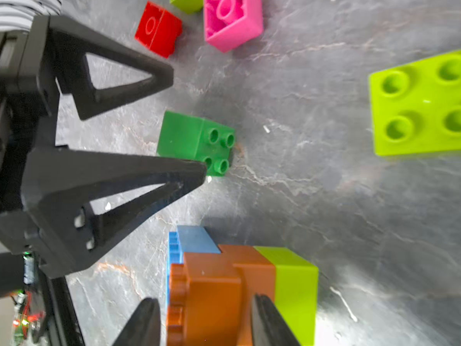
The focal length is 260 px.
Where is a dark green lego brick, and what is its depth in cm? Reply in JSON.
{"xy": [195, 138], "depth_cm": 15.4}
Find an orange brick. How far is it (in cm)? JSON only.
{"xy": [256, 270], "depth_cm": 10.8}
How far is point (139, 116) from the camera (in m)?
0.255
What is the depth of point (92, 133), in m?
0.327
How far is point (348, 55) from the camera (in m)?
0.130
